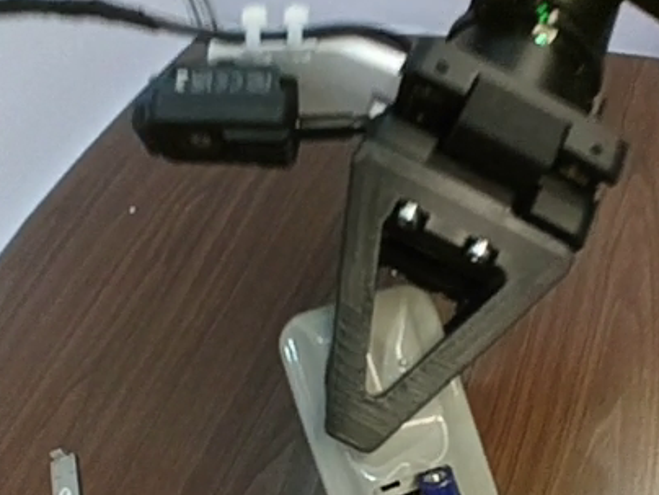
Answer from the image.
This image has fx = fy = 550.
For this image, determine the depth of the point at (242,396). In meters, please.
0.360 meters.
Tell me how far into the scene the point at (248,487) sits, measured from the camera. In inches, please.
12.4 inches.
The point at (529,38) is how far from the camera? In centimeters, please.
15.9 centimeters.
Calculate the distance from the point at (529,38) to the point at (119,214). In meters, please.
0.463 meters.
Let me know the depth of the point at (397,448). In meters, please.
0.148 meters.
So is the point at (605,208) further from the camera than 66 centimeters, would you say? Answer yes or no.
No.
